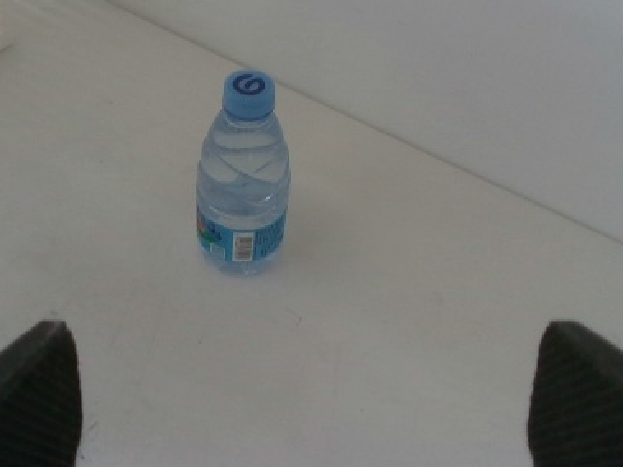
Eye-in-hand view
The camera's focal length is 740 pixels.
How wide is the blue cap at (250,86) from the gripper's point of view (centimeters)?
roughly 2.9 cm
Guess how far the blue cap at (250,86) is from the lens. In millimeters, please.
roughly 446 mm
